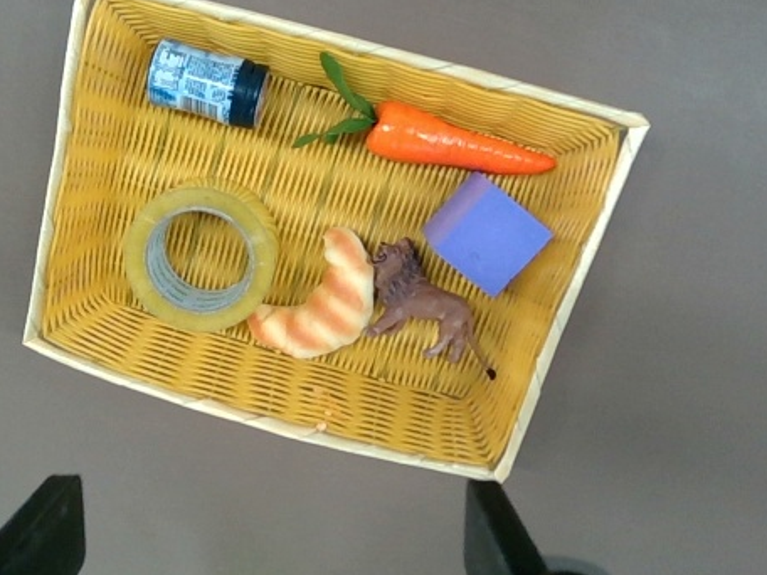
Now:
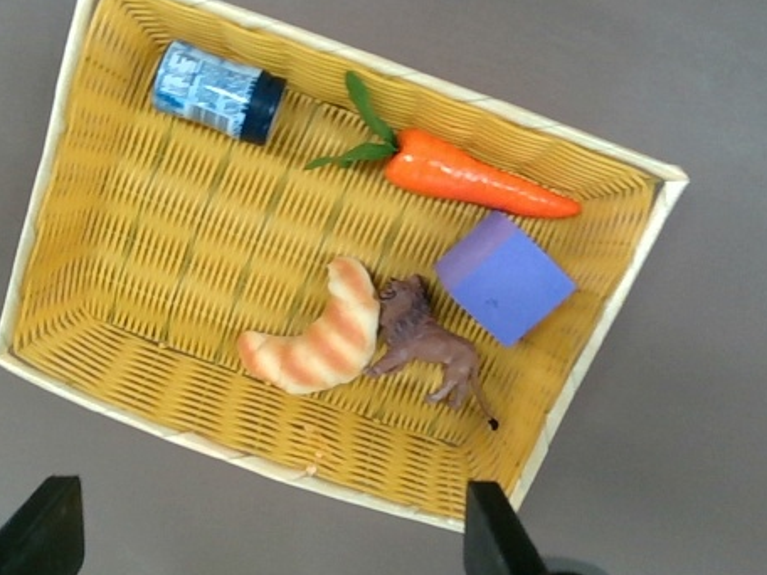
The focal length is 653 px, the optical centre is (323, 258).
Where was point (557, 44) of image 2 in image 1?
[520, 10]
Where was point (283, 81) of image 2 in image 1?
[265, 68]
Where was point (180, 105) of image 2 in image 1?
[173, 97]
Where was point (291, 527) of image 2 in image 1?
[312, 486]
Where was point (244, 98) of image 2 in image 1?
[229, 86]
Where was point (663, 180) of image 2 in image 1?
[626, 127]
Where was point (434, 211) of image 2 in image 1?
[418, 176]
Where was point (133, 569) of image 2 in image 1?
[169, 535]
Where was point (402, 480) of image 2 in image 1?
[408, 431]
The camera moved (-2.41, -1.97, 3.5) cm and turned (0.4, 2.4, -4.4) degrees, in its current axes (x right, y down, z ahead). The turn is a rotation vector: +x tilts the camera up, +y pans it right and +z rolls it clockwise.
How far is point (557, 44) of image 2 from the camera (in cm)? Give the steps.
In image 1: (520, 10)
Lens distortion: small
Without the rotation = (520, 10) rotated by (-0.4, -2.4, 4.4) degrees = (508, 33)
Shift in x = 508 − 557 = -49 px
Pixels from centre = 508 − 323 = 185 px
Depth = (focal length × move right − pixels from centre × move ahead) / shift = (653 × (-2.41) − 185 × 3.5) / (-49) = (-1573.73 − 647.5) / (-49) = -2221.23 / (-49) = 45.3 cm
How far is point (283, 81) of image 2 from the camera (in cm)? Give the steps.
In image 1: (265, 68)
Lens distortion: small
Without the rotation = (265, 68) rotated by (-0.4, -2.4, 4.4) degrees = (252, 67)
Shift in x = 252 − 283 = -31 px
Pixels from centre = 252 − 323 = -71 px
Depth = (focal length × move right − pixels from centre × move ahead) / shift = (653 × (-2.41) − (-71) × 3.5) / (-31) = (-1573.73 − (-248.5)) / (-31) = -1325.23 / (-31) = 42.7 cm
